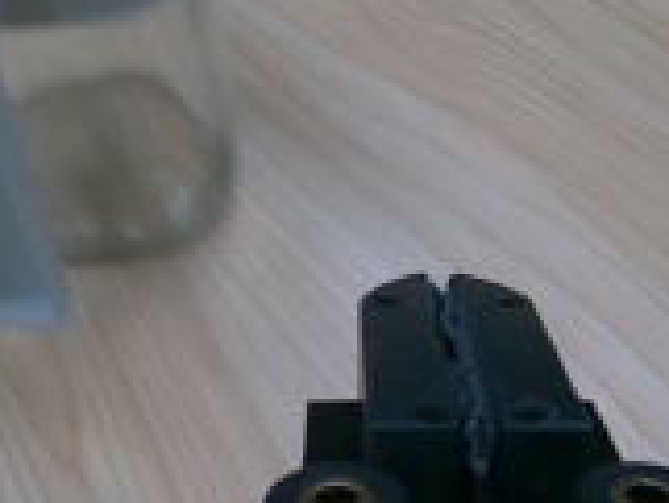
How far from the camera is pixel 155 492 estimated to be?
18.8 centimetres

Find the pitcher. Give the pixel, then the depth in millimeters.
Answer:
[27,18], 178 millimeters

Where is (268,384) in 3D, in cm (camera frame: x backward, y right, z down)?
(-20.5, -1.5, 3.0)

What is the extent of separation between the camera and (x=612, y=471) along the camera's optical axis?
0.072m

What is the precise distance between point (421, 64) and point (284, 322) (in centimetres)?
10.8

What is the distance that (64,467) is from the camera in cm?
19.2

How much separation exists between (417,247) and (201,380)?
0.215ft

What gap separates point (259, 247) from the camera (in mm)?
234

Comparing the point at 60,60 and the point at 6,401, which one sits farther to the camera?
the point at 60,60

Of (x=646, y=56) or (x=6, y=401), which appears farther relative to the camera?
(x=646, y=56)

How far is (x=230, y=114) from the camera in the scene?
0.270 meters

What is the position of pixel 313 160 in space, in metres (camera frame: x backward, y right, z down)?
(-0.256, -0.006, -0.025)

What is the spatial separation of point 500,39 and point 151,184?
0.123 metres

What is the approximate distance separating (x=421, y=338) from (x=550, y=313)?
0.130 meters

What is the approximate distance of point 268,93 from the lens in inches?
10.86

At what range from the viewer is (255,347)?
0.212 meters

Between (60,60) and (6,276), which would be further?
(60,60)

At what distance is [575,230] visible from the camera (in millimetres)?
236
